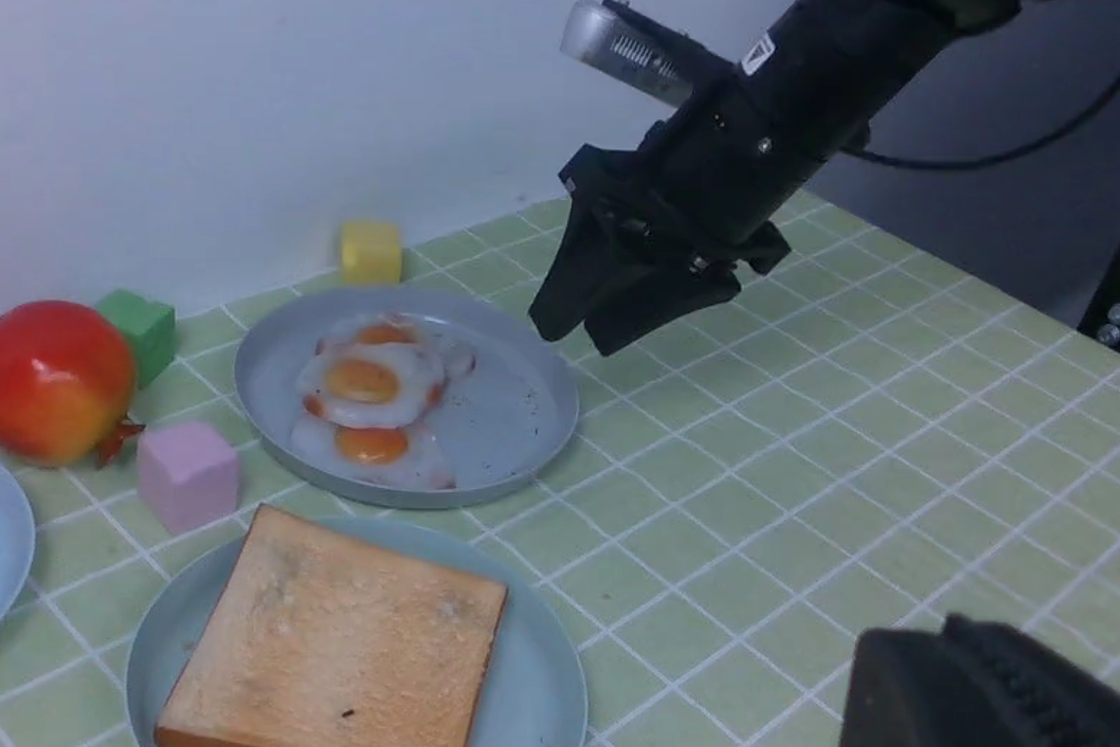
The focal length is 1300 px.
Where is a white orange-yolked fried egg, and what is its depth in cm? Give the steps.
Location: (389, 458)
Endpoints: (291, 446), (448, 460)
Size in the image = √((448 − 291)² + (460 − 446)²) = 158 px
Real size ≈ 8.5 cm
Depth = focal length × real size / size in the image = 1300 × 8.5 / 158 = 69.9 cm
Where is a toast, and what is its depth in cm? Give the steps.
Location: (326, 695)
Endpoints: (207, 626), (477, 701)
Size in the image = √((477 − 207)² + (701 − 626)²) = 280 px
Real size ≈ 11.3 cm
Depth = focal length × real size / size in the image = 1300 × 11.3 / 280 = 52.5 cm
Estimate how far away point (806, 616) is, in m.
0.653
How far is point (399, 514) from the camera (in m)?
0.671
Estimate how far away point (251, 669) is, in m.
0.516
